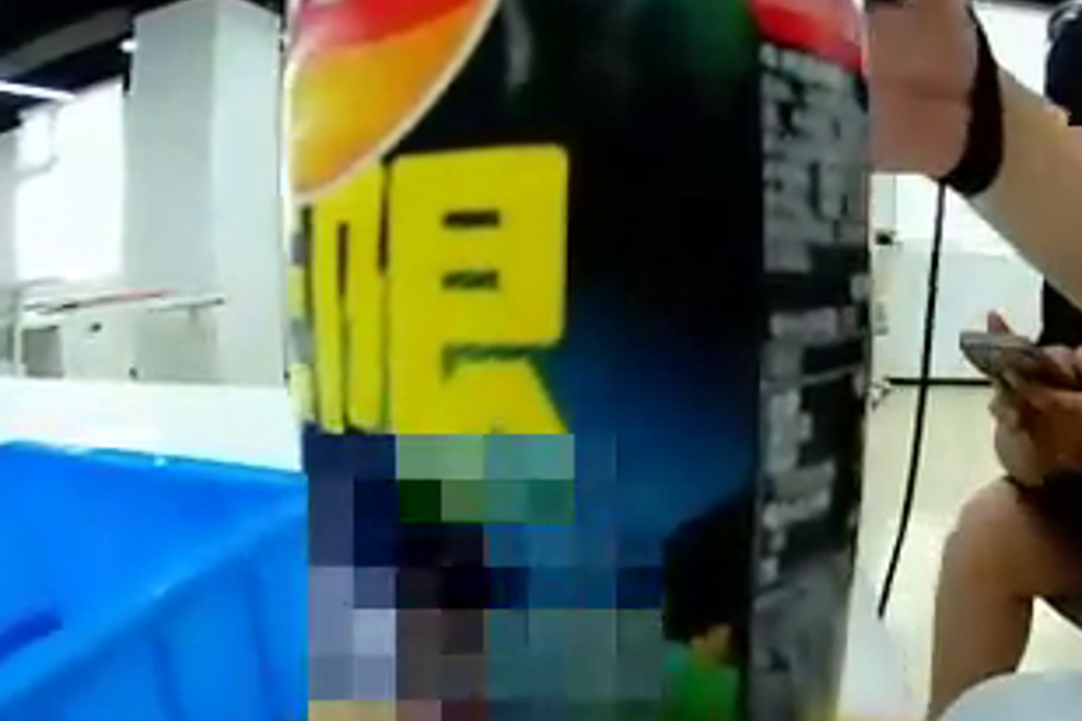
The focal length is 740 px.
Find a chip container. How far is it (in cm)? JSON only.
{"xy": [576, 330], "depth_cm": 5.7}
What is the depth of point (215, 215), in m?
3.648
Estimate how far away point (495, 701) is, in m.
0.062
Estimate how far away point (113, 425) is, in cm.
55.0
